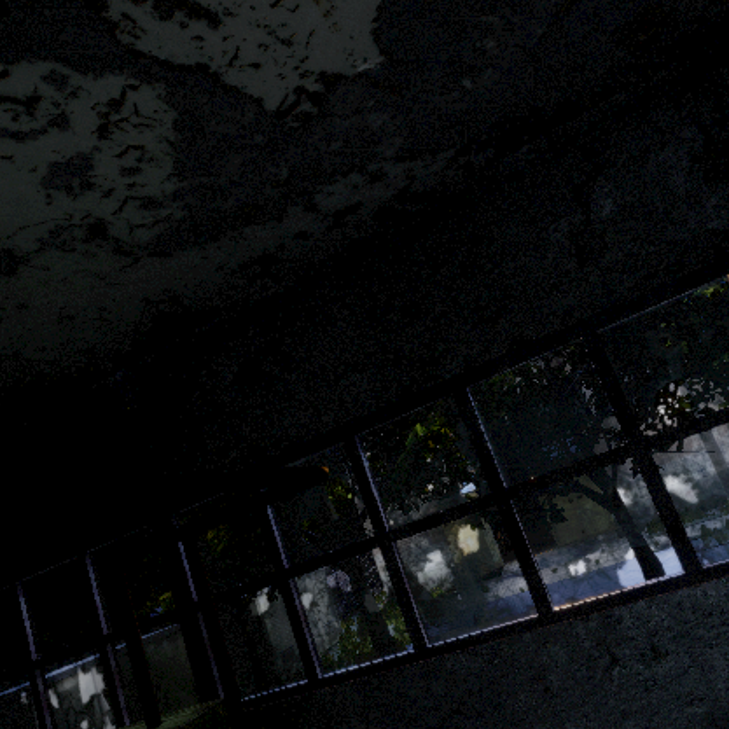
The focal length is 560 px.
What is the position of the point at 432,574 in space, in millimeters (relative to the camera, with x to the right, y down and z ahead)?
(3588, 10919, 27830)

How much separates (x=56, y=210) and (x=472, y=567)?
24.8m

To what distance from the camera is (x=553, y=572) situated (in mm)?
21871

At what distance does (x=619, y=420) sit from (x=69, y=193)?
4.75m

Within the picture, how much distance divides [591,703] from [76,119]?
233 inches

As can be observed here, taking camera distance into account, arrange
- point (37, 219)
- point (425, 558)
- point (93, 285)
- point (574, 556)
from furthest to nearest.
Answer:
point (425, 558) → point (574, 556) → point (93, 285) → point (37, 219)

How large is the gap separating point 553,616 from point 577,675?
1.74 ft

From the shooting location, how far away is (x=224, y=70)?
3746 mm

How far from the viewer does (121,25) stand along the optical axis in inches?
129

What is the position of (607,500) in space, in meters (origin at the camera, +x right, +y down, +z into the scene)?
(4.64, 2.62, 10.12)

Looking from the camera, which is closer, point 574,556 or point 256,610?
point 256,610

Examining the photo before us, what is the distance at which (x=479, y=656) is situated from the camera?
500 centimetres

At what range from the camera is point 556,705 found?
4665mm

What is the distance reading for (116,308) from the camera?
5.93 metres

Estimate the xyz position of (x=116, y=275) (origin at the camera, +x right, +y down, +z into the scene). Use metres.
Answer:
(-2.25, -0.78, 5.40)

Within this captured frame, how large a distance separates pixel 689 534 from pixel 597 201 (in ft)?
63.7

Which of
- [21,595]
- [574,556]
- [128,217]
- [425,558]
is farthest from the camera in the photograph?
[425,558]

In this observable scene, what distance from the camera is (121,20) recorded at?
3264mm

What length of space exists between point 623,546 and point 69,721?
20108 millimetres

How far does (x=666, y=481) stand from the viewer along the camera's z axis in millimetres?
24010

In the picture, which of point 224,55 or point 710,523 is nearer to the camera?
point 224,55

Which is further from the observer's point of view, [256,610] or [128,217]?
[256,610]

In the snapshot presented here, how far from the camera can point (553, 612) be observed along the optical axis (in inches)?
190
